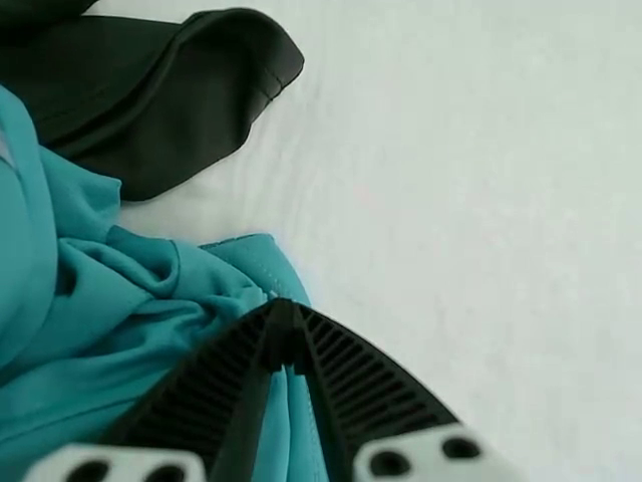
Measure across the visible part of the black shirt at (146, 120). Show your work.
True size ~ 6.5 cm
Edge pixels: (143, 199), (152, 21)
Size in the image = sqrt((152 - 143)**2 + (199 - 21)**2) = 178 px
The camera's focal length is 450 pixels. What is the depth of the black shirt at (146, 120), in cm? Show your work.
Depth = focal length * true size / size in the image = 450 * 6.5 / 178 = 16.4 cm
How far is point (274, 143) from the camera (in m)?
0.173
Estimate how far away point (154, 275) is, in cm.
13.9
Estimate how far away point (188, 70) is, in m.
0.152
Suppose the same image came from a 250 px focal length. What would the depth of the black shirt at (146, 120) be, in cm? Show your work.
Depth = focal length * true size / size in the image = 250 * 6.5 / 178 = 9.1 cm
